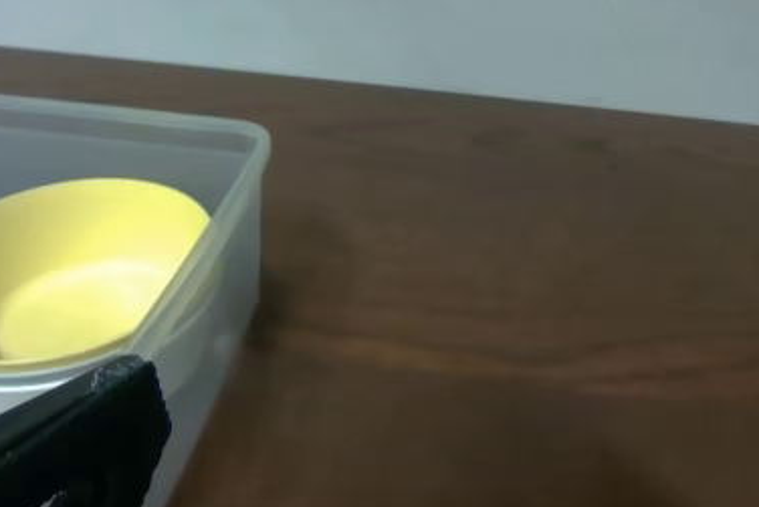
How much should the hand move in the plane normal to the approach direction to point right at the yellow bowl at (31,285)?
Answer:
209 millimeters left; 104 millimeters down
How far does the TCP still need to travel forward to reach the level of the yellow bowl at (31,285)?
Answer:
188 millimeters
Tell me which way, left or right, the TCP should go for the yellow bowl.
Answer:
Left
